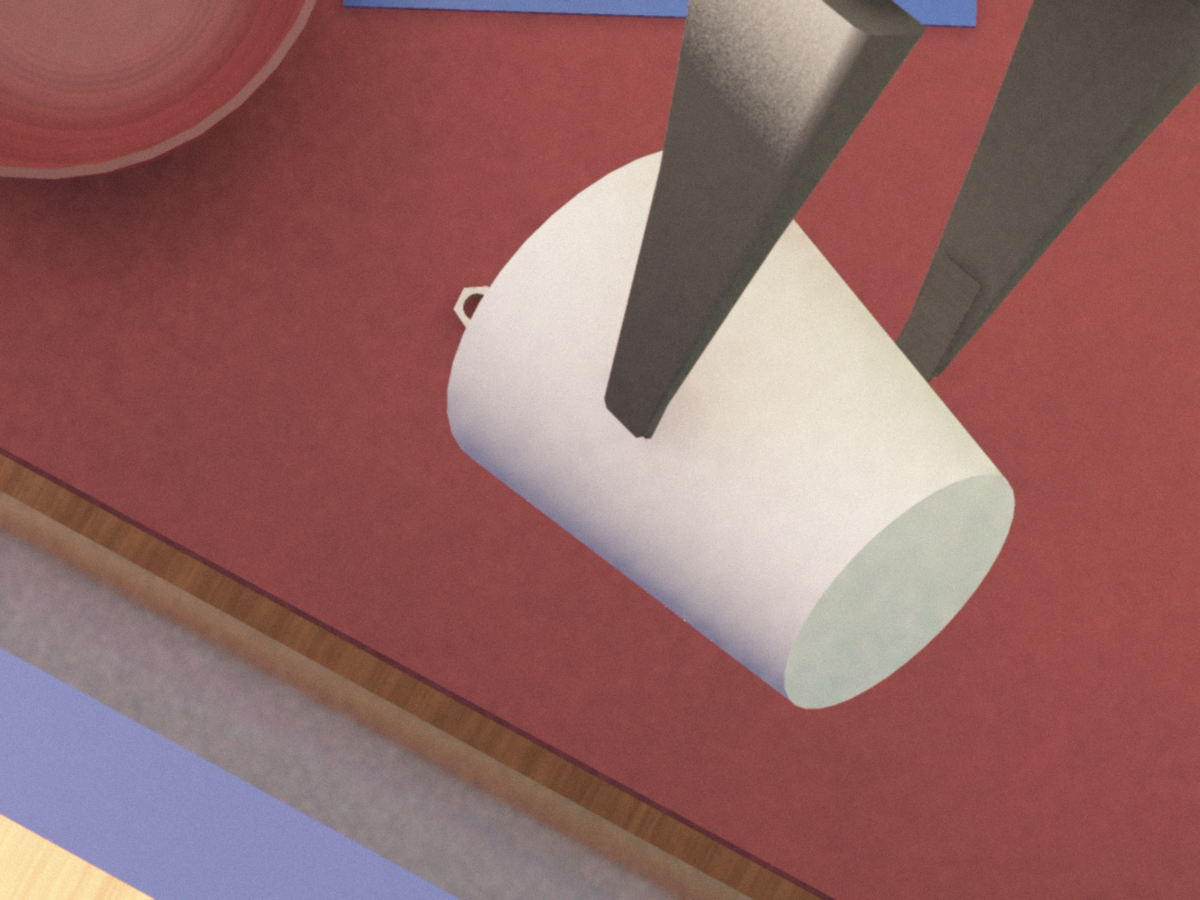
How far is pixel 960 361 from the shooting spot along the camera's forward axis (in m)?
0.79

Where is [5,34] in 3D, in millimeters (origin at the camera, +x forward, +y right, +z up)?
(794, -190, 133)

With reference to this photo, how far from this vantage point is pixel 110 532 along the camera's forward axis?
140.3 cm

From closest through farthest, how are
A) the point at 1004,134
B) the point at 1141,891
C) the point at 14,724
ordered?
1. the point at 14,724
2. the point at 1004,134
3. the point at 1141,891

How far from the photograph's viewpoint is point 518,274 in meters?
0.52

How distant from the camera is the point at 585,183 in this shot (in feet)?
2.60

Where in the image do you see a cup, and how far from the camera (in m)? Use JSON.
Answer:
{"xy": [749, 461], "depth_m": 0.494}

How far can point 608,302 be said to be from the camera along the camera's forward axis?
0.51 m

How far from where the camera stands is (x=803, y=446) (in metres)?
0.49

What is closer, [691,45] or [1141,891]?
[691,45]

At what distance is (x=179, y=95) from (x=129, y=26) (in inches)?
1.30

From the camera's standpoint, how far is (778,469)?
492mm

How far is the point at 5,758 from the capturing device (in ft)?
1.13

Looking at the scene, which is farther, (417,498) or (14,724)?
(417,498)

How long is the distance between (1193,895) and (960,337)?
0.29 meters

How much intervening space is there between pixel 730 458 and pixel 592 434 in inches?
1.25

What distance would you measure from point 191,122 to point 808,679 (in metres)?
0.34

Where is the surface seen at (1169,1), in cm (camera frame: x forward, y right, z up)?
(50.2, 11.5, 9.1)
